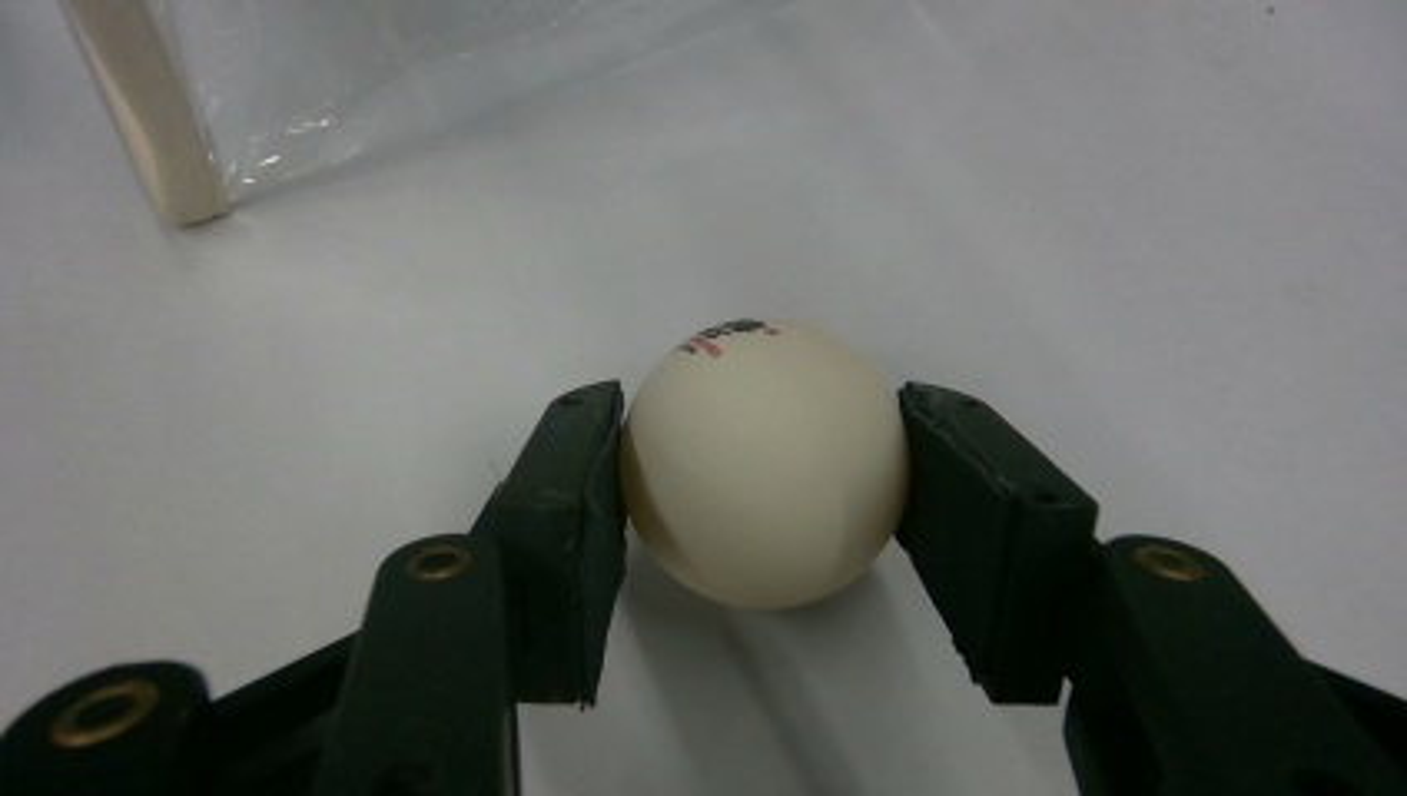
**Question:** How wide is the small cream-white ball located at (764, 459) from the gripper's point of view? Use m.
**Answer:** 0.031 metres

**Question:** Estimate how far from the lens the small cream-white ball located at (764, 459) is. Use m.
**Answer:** 0.071 metres

